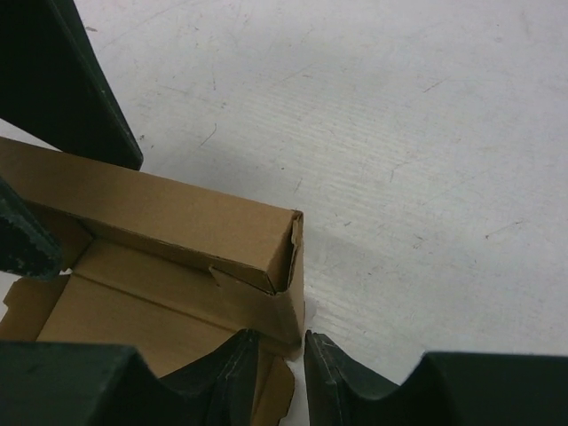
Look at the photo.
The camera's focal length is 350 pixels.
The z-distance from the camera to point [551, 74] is 20.9 centimeters.
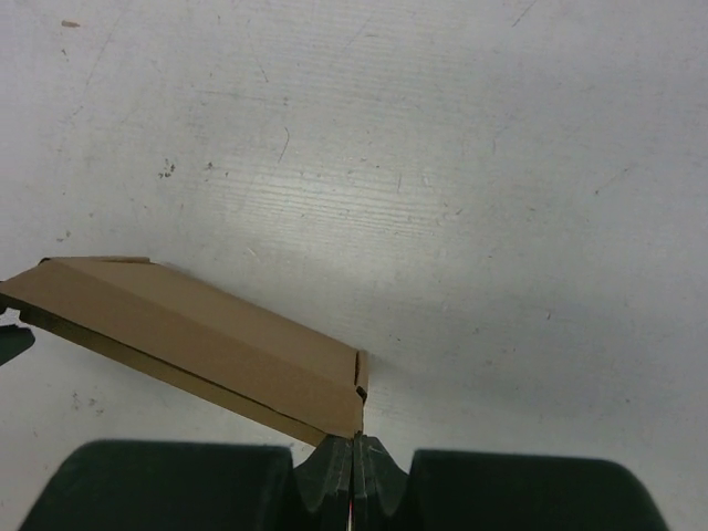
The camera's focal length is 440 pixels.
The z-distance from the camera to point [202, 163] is 24.7 centimeters.
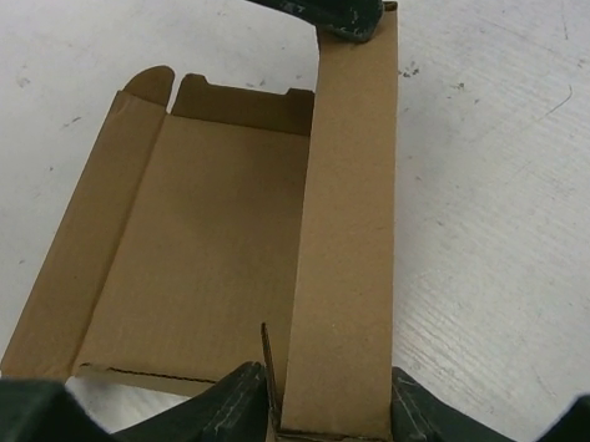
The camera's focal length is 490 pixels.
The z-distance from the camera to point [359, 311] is 11.1 centimeters.
